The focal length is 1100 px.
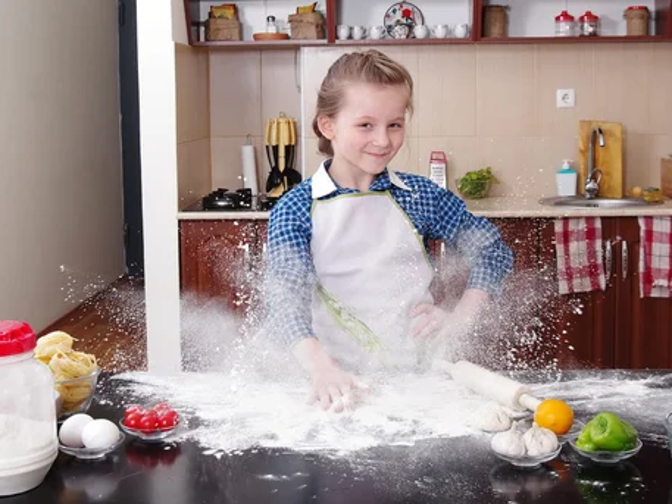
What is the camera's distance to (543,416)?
5.38 feet

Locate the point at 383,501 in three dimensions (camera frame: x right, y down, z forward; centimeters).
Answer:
(6, 32, 141)

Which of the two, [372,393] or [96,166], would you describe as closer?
[372,393]

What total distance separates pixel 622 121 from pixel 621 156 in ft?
0.62

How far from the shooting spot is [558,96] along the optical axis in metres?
4.70

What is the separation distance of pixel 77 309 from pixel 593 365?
11.4 feet

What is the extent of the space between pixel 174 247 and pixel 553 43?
1.81 metres

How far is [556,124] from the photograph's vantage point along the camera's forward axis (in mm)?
4723

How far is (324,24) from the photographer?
4642 mm

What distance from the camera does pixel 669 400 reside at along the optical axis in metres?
1.86

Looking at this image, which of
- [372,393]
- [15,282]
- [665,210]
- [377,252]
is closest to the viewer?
[372,393]

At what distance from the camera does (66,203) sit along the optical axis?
6.33 meters

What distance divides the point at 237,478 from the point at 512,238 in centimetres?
285

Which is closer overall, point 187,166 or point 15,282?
point 187,166

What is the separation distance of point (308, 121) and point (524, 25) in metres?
1.01

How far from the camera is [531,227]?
422 centimetres

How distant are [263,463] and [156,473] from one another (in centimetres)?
15

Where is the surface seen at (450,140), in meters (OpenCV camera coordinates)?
(0.50, -0.48, 4.74)

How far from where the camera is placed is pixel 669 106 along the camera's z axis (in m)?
4.70

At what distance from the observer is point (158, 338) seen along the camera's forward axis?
4439mm

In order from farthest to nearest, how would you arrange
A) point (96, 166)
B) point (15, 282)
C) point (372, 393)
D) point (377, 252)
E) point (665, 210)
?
point (96, 166), point (15, 282), point (665, 210), point (377, 252), point (372, 393)

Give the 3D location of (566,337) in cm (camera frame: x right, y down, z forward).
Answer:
(91, 33, 430)

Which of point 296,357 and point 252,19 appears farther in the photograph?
point 252,19
